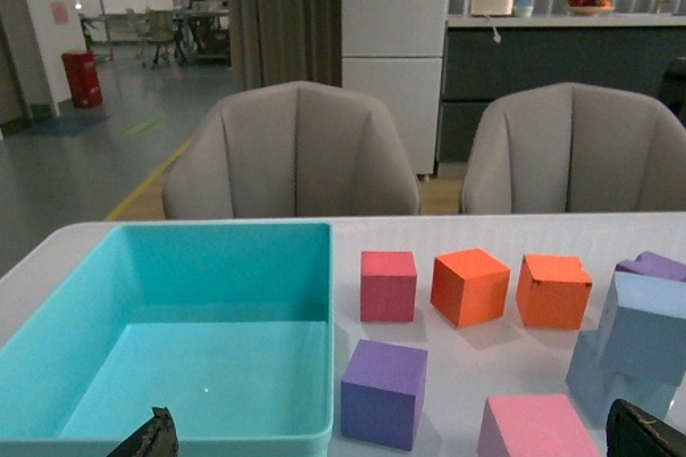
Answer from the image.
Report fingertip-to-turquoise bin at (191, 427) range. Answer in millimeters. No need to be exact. 380
